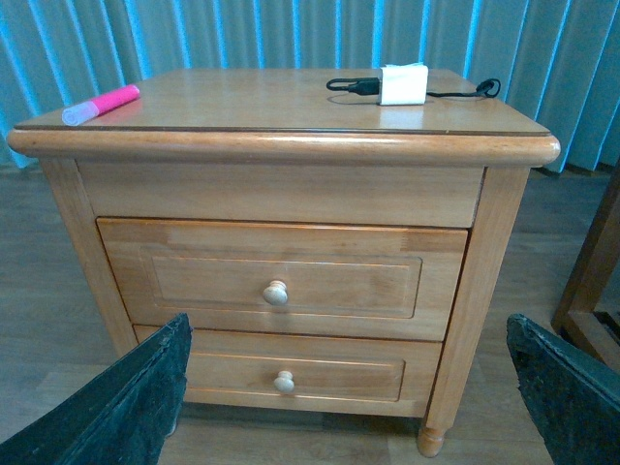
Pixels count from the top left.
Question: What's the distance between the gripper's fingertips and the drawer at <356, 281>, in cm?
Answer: roughly 30.8 cm

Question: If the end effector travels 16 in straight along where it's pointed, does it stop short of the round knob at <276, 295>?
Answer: no

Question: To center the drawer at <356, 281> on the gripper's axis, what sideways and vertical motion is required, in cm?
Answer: right: 3.9 cm / down: 17.4 cm

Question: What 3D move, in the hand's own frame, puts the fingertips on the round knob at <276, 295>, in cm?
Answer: left: 4.5 cm / down: 18.7 cm / forward: 24.5 cm

